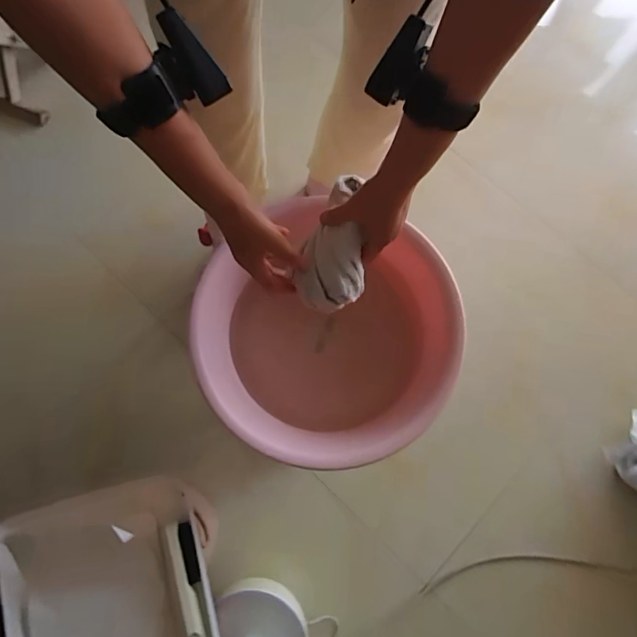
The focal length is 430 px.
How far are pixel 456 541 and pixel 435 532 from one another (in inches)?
1.85

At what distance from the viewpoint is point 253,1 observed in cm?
52.1

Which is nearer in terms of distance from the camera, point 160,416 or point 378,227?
point 378,227

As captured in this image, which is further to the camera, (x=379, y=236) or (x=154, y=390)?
(x=154, y=390)

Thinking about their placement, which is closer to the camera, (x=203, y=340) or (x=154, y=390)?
(x=203, y=340)

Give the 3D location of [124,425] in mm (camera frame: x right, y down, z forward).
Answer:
(-418, 231, 923)

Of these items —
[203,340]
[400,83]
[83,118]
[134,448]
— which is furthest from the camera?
[83,118]

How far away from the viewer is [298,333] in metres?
0.72

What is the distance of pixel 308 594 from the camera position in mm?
875

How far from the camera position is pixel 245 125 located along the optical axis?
657 mm

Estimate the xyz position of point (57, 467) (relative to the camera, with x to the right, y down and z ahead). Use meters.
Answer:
(-0.612, 0.348, 1.005)

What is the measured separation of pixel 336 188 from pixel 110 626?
2.235 ft

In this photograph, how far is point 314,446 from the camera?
587 mm

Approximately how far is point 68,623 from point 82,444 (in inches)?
18.99

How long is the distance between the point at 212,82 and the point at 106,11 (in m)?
0.09

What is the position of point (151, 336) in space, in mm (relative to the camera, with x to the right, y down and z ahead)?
(-386, 41, 994)

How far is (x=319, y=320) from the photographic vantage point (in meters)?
0.73

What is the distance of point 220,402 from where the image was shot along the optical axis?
0.59 m

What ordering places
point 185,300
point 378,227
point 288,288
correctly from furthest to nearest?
1. point 185,300
2. point 288,288
3. point 378,227

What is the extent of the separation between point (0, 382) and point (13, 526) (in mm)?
932

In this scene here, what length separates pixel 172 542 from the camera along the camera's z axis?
2.024ft

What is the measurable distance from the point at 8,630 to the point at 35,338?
931 millimetres

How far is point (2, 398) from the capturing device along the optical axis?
130.6 centimetres
